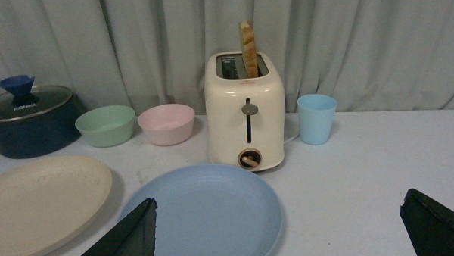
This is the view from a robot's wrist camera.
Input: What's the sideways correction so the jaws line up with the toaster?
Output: 0.2 inches left
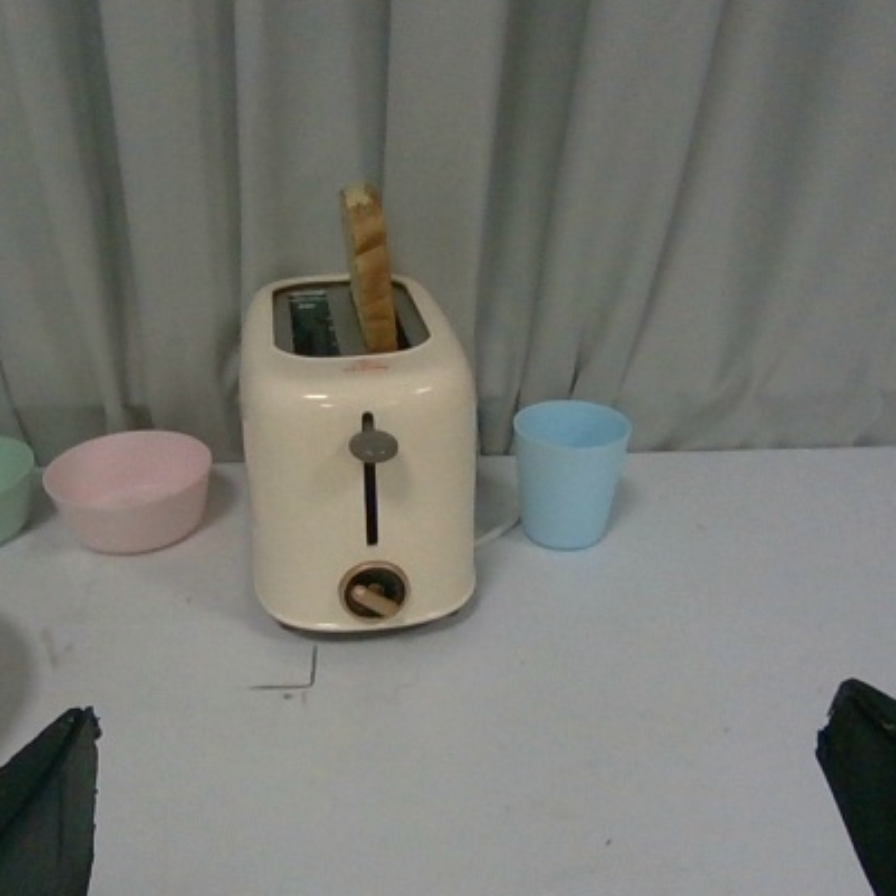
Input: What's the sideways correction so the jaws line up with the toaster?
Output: 0.2 inches left
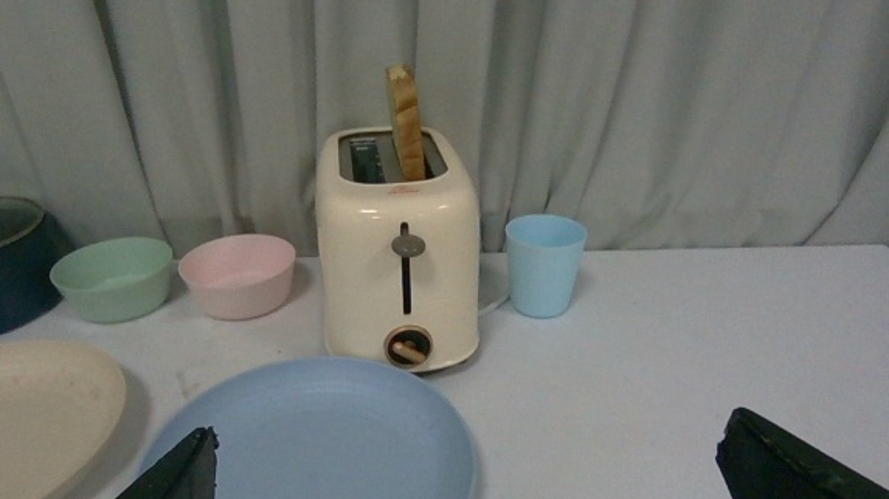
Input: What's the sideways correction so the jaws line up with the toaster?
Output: 0.2 inches left
